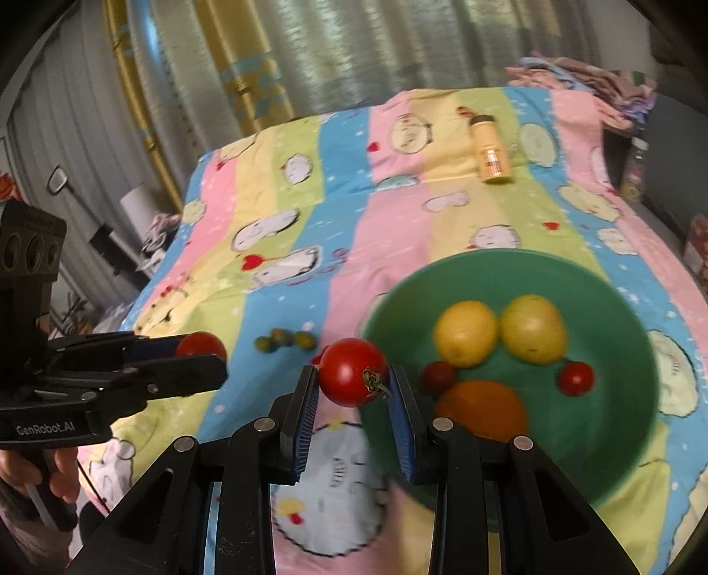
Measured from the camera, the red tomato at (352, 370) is 10.8 cm away.
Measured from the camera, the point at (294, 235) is 49.5 cm away.
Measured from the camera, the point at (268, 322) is 32.3 cm away.
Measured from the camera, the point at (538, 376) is 18.4 cm away.
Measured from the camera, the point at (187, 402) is 27.0 cm away.
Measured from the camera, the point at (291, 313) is 31.8 cm away.
